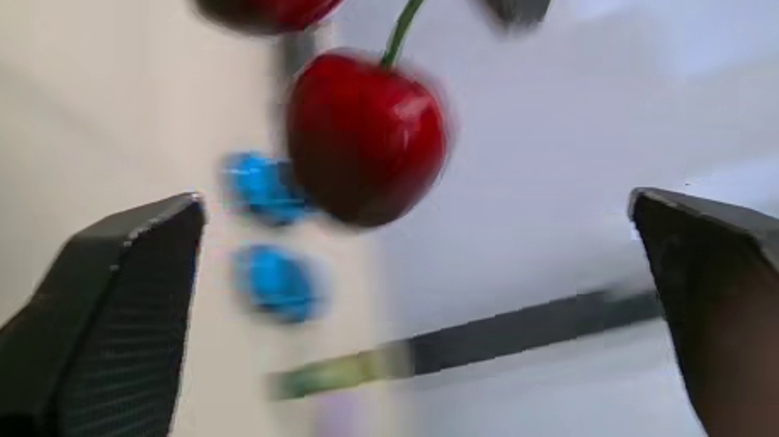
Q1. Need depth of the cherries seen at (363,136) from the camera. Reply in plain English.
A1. In this image, the depth of the cherries seen at (363,136) is roughly 0.102 m.

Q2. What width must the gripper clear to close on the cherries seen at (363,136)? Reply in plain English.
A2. Width-wise, the cherries seen at (363,136) comes in at 0.027 m.

